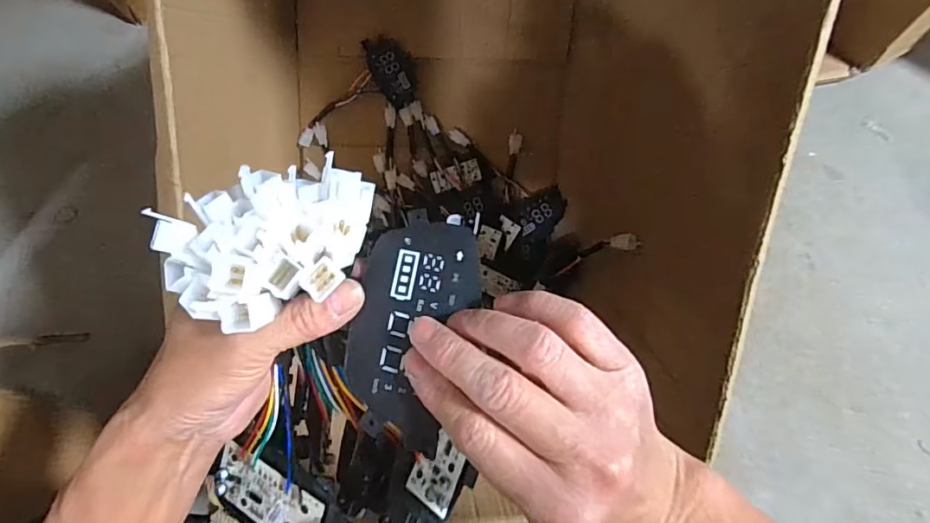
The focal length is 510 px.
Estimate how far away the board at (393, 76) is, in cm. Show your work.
Opposite edges: (378, 35), (407, 106)
True size ≈ 12.2 cm
Size in the image = √((407 - 378)² + (106 - 35)²) = 77 px
Distance = focal length × true size / size in the image = 510 × 12.2 / 77 = 80.8 cm
